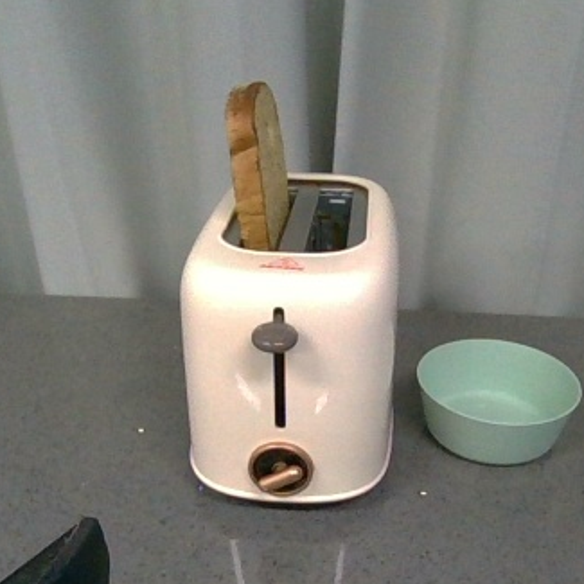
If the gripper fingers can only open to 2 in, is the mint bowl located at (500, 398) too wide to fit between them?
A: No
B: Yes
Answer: B
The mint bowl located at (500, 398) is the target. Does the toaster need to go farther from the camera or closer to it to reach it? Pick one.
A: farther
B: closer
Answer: A
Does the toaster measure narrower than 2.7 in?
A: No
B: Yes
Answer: A
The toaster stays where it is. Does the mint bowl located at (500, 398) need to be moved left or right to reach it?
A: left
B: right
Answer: A
